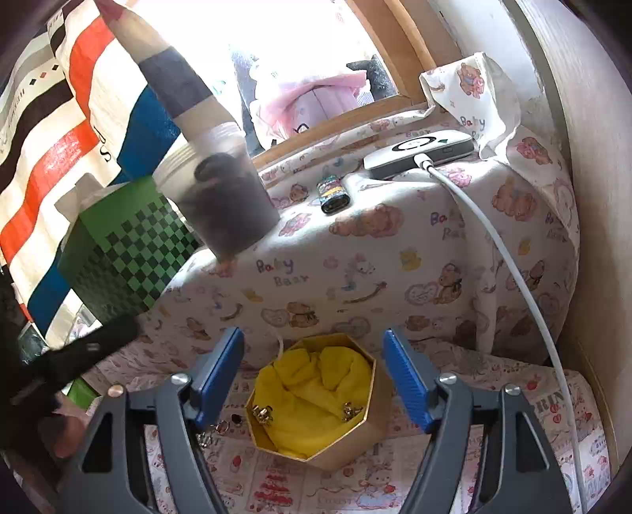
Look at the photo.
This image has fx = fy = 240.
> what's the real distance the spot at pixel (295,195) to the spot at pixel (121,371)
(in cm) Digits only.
57.8
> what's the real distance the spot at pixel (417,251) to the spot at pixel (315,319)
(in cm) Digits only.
11.0
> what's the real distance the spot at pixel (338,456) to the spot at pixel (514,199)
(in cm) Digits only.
21.7
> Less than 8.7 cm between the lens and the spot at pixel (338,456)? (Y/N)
N
